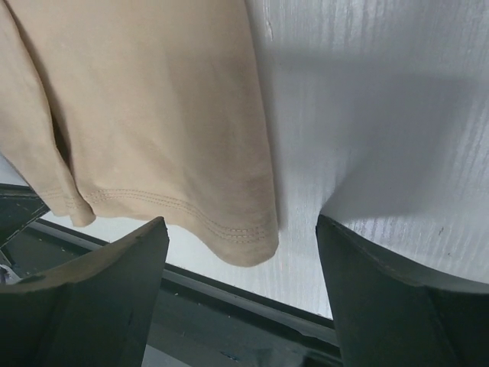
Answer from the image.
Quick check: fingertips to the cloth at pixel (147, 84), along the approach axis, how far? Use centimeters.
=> About 5.1 cm.
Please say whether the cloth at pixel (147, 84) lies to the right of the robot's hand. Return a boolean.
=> False
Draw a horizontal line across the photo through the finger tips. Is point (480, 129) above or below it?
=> Above.
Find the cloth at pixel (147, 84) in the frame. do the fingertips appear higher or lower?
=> Lower.
